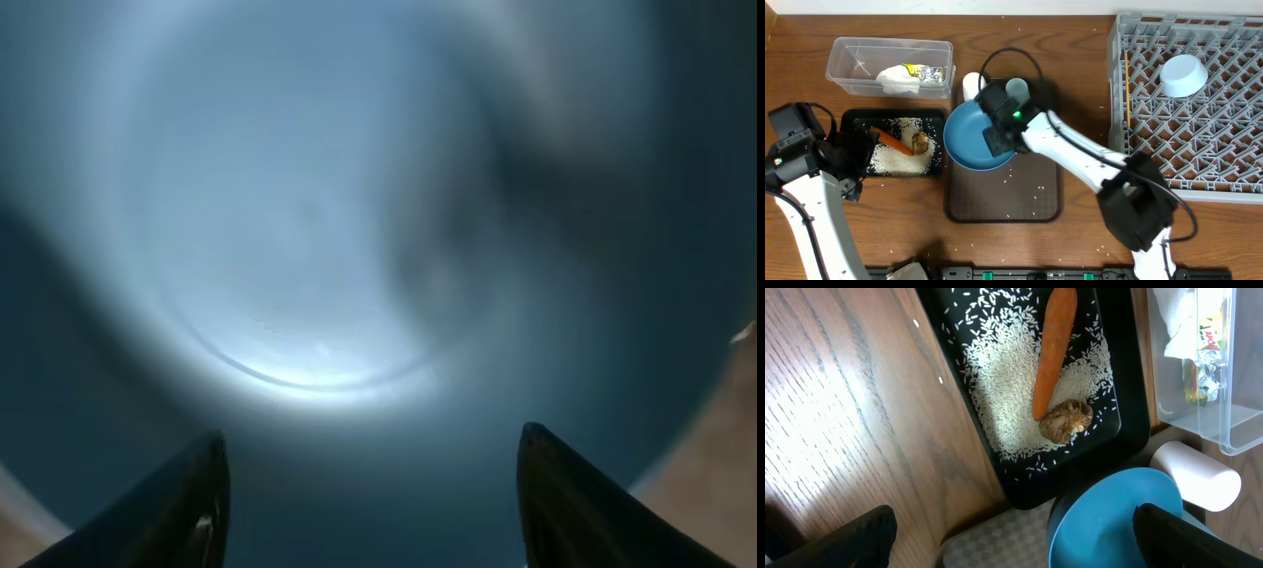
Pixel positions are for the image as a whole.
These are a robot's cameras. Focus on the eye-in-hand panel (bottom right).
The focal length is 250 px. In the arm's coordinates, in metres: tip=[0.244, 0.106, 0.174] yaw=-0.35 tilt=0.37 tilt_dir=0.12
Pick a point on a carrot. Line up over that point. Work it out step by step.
Carrot: at (1052, 351)
Going straight down, the gripper lands at: (957, 412)
Gap right in the image ~ 0.091 m
Gap up in the image ~ 0.062 m
Image right, in the arm's axes = (cos(yaw), sin(yaw)) = (cos(-0.35), sin(-0.35)) = (0.939, -0.343)
Image up, in the arm's axes = (-sin(yaw), cos(yaw)) = (0.343, 0.939)
Move = gap right * image right + gap up * image up = 0.091 * (0.939, -0.343) + 0.062 * (0.343, 0.939) = (0.107, 0.027) m
New position = tip + move = (0.244, 0.106) + (0.107, 0.027) = (0.351, 0.133) m
Distance to move = sqrt(0.107**2 + 0.027**2) = 0.110 m
Lined up to begin with (within 0.02 m)? 0.110 >= 0.02, so no
